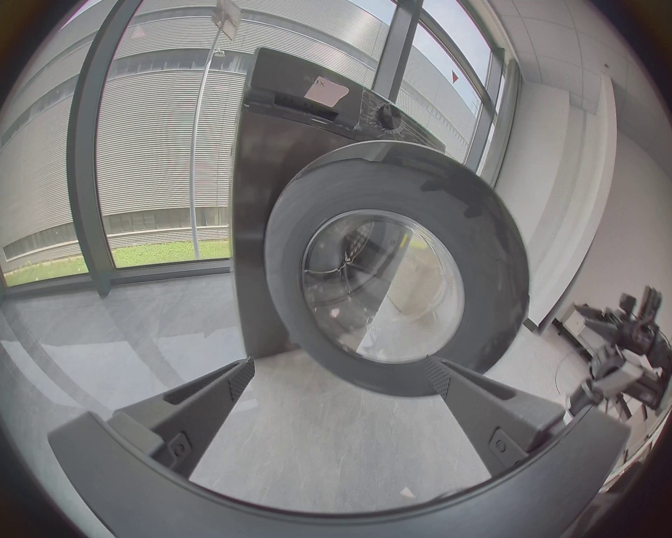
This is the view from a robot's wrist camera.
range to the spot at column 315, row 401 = 20.5 inches.
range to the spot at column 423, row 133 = 15.4 inches.
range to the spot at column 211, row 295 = 31.2 inches.
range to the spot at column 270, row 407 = 18.3 inches.
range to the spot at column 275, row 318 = 19.8 inches.
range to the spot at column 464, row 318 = 8.7 inches.
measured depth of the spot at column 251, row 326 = 18.6 inches.
